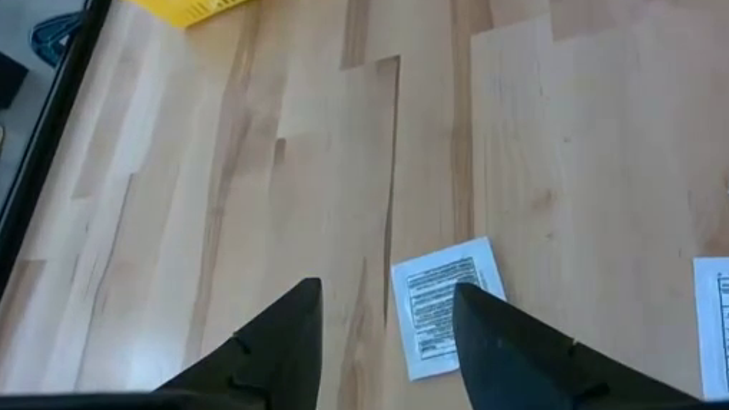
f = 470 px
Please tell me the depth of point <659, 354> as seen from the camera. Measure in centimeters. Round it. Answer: approximately 17 centimeters
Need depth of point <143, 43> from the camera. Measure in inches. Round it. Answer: approximately 18 inches
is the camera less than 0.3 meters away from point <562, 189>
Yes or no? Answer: yes
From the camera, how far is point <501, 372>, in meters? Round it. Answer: approximately 0.08 meters
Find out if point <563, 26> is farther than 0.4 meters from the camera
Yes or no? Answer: no
